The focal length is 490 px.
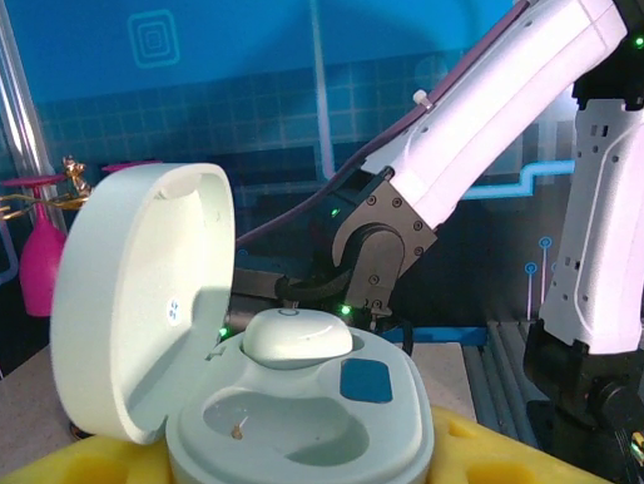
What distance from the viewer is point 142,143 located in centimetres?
78.0

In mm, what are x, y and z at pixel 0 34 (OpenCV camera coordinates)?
(-503, -325, 740)

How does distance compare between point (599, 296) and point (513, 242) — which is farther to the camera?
point (513, 242)

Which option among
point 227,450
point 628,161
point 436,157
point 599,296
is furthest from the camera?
point 599,296

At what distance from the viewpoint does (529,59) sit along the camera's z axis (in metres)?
0.32

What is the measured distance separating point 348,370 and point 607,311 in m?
0.38

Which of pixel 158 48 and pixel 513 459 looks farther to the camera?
pixel 158 48

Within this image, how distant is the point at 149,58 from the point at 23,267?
0.36 m

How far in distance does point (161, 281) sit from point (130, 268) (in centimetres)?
1.1

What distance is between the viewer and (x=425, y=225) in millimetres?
322

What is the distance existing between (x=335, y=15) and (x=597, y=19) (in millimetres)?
430

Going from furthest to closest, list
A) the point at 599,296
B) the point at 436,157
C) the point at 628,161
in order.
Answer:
the point at 599,296, the point at 628,161, the point at 436,157

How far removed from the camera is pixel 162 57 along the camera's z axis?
733 millimetres

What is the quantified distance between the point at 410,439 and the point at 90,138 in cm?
85.1

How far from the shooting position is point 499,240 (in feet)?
2.40

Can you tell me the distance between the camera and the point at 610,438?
0.42 metres

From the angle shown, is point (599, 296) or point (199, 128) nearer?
point (599, 296)

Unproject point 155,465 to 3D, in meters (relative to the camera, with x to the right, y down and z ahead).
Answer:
(-0.023, 0.031, 0.065)

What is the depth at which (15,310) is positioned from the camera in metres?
0.77

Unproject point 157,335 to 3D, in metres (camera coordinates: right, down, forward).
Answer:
(-0.028, 0.016, 0.082)

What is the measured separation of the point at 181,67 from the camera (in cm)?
73.4

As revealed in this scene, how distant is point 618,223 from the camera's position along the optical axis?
371 millimetres

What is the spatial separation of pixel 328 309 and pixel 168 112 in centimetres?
55.3
